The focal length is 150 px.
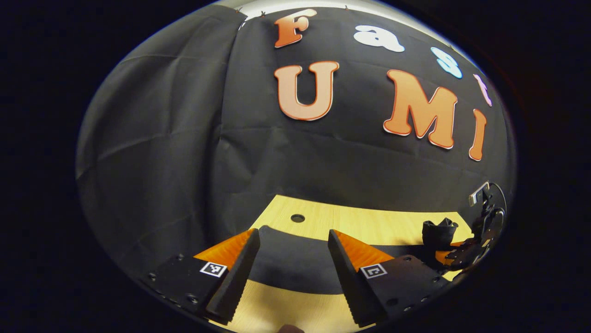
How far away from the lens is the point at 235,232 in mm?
829

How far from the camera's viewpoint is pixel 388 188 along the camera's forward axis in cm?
58.4

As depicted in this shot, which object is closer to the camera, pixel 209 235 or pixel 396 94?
pixel 396 94

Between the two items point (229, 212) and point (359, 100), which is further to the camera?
point (229, 212)

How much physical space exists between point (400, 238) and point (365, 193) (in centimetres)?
29.8

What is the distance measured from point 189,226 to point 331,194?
0.734 m

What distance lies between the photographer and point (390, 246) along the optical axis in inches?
15.53

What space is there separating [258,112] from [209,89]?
30.0 cm

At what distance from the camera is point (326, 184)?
69.3cm

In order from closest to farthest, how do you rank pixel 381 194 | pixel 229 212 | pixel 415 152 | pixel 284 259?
pixel 284 259, pixel 415 152, pixel 381 194, pixel 229 212

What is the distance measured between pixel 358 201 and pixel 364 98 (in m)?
0.536

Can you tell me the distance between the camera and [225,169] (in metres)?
0.747

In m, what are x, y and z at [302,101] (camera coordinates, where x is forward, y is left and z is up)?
(0.582, -0.035, 0.333)

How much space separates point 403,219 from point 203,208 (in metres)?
0.995

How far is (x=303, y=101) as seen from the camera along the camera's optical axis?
582 millimetres

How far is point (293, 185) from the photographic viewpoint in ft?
2.495

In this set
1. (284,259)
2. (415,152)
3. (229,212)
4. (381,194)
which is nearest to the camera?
(284,259)

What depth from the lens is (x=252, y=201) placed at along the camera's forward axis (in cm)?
87.6

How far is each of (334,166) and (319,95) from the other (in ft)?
1.182

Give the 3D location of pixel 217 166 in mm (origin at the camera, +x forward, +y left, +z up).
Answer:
(703, 407, 16)

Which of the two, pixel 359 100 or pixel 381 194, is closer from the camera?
pixel 359 100

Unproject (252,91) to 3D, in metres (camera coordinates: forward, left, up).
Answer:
(0.613, 0.208, 0.436)

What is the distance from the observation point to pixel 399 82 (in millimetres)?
378
